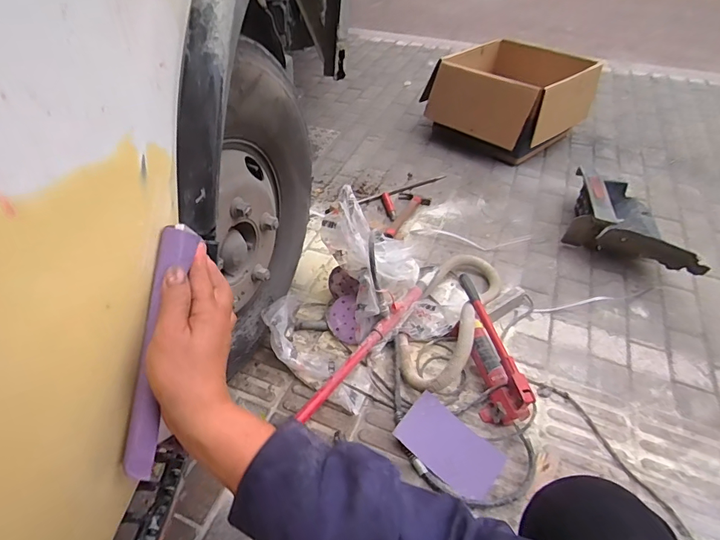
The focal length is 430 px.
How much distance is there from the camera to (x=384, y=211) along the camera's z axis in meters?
1.659

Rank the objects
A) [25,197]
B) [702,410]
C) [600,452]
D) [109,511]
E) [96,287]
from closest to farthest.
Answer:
[25,197] < [96,287] < [109,511] < [600,452] < [702,410]

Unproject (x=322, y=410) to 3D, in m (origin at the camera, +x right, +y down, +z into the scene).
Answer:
(-0.094, 0.347, 1.032)

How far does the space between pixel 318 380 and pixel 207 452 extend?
75.8 centimetres

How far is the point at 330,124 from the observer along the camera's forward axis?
2292 millimetres

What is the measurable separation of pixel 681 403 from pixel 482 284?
0.564 metres

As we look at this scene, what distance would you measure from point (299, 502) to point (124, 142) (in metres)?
0.320

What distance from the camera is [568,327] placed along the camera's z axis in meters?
1.279

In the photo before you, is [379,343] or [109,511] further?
[379,343]

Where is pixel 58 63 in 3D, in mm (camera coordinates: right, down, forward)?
(-189, -130, 261)

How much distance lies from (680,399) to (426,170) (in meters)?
1.196

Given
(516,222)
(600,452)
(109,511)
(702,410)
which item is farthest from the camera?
(516,222)

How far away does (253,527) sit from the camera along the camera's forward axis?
0.331 m

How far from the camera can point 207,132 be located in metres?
0.459

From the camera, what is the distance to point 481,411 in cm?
105.3

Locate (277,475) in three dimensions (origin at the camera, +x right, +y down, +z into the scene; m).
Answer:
(-0.066, 0.164, 0.328)

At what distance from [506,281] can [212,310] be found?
3.857ft

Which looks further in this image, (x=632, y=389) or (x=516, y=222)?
(x=516, y=222)

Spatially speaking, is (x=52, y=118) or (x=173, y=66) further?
(x=173, y=66)

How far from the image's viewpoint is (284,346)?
105.5 cm

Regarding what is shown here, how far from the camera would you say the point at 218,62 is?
1.503 feet

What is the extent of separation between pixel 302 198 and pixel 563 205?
3.678 ft

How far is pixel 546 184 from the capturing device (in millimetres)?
1819
